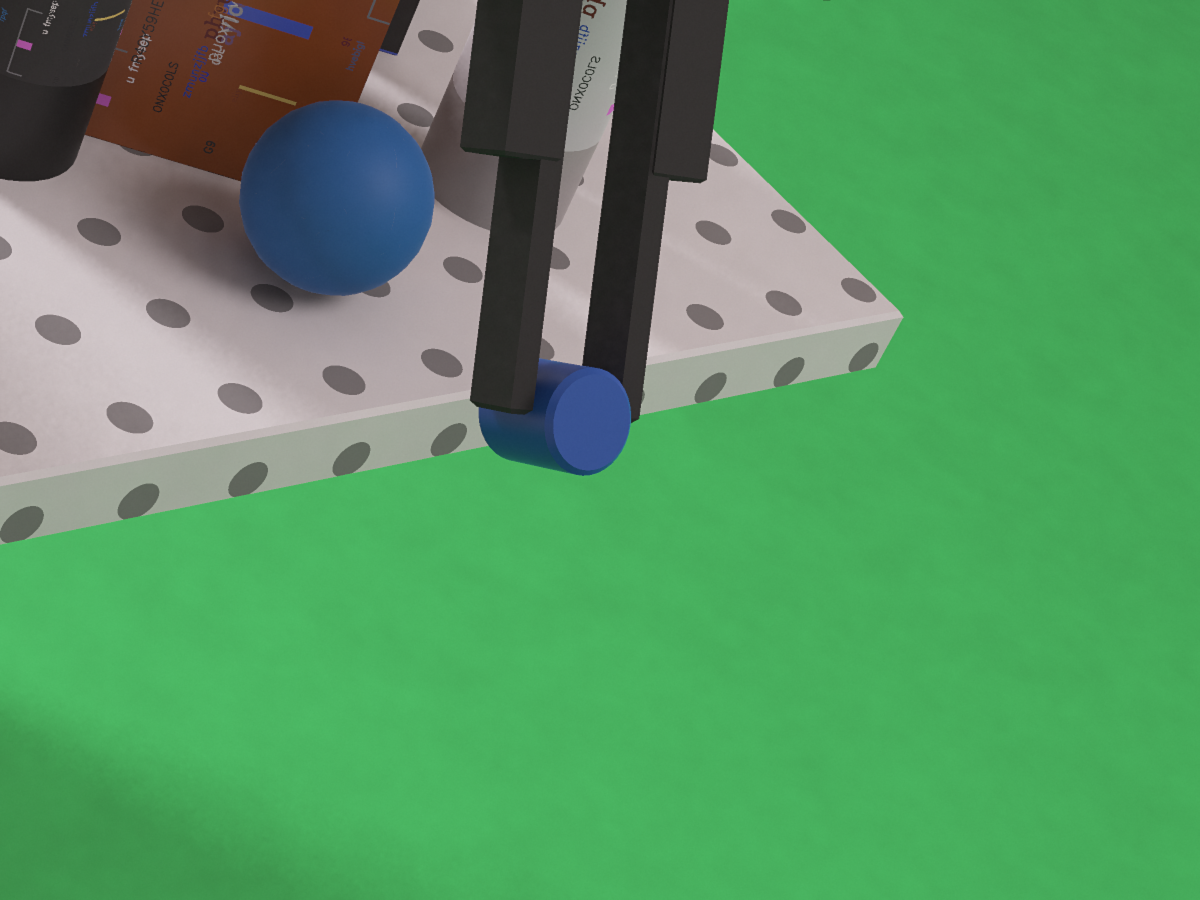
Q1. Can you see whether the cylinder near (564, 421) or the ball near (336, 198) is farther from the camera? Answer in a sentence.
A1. Measured from the camera, the farther of the cylinder near (564, 421) and the ball near (336, 198) is the ball.

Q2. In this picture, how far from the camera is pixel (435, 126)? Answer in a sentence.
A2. Relative to the camera, pixel (435, 126) sits at a depth of 115.4 centimeters.

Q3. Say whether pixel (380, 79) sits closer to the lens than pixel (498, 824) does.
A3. yep

